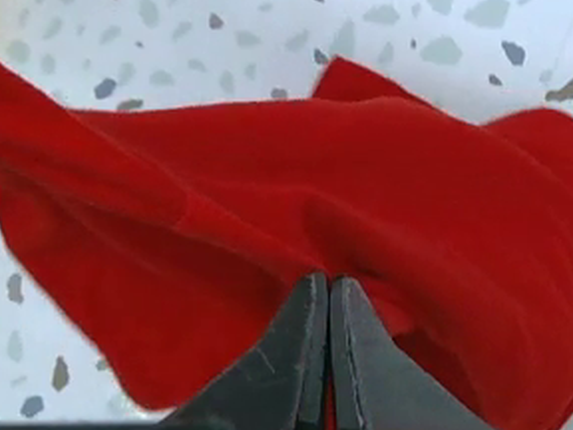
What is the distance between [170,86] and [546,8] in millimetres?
222

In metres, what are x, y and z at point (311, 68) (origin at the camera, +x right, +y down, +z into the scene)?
(0.015, -0.084, 0.447)

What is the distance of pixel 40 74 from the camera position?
0.512 m

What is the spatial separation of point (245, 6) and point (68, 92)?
0.416ft

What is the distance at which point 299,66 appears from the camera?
450mm

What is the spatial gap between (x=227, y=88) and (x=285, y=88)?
0.119ft

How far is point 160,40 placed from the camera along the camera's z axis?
48.6cm

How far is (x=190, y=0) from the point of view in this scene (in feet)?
1.589

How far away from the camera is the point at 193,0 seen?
48.3 cm

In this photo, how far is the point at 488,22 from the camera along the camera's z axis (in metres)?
0.416

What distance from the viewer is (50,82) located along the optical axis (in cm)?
50.9

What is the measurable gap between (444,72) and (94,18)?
23.0cm

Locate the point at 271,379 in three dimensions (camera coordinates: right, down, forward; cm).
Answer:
(-0.2, 2.0, 9.4)

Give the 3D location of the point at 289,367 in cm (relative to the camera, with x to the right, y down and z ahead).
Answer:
(0.0, 1.9, 9.8)

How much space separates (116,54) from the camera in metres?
0.495

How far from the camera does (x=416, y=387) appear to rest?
0.092 meters
